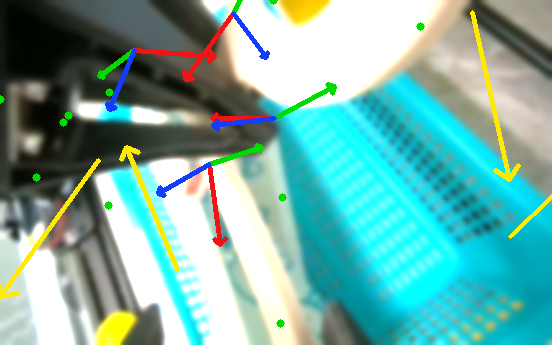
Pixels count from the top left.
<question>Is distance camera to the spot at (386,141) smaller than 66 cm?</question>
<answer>yes</answer>
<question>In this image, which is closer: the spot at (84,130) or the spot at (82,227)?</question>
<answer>the spot at (84,130)</answer>
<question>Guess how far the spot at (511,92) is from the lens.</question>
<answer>about 35.6 cm</answer>
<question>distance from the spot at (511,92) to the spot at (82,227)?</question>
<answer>about 52.3 cm</answer>
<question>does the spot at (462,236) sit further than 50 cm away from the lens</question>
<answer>no</answer>
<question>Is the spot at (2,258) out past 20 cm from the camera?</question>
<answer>yes</answer>
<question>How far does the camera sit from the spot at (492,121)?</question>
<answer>about 35.2 cm</answer>
